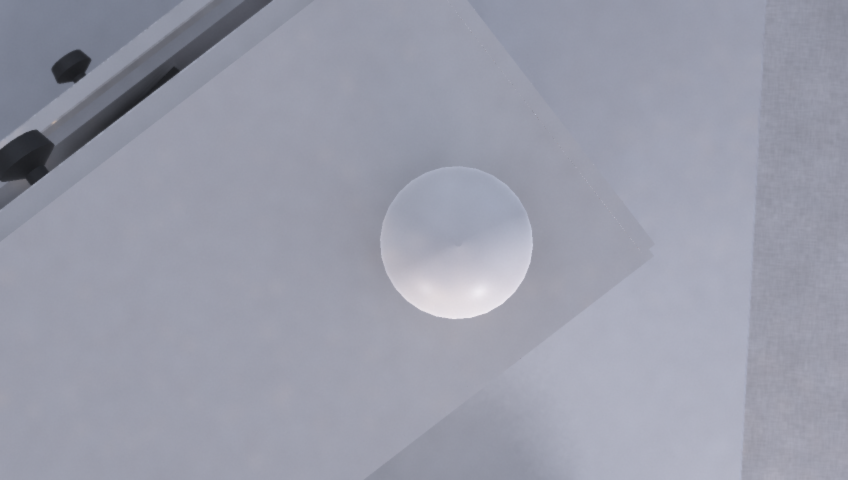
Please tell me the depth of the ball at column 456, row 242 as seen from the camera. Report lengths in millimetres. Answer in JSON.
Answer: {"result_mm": 461}
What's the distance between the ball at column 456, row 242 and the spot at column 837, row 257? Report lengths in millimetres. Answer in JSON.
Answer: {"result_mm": 1339}
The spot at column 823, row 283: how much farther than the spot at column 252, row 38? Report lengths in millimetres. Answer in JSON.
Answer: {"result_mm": 1167}
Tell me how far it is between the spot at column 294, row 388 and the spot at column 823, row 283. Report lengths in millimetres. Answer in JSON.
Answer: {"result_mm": 1306}
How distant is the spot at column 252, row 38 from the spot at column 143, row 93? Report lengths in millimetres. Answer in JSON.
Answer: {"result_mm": 384}
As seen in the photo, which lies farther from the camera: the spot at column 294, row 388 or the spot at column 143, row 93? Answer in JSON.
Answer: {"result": "spot at column 143, row 93"}
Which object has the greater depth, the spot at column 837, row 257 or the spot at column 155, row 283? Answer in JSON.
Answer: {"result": "spot at column 837, row 257"}
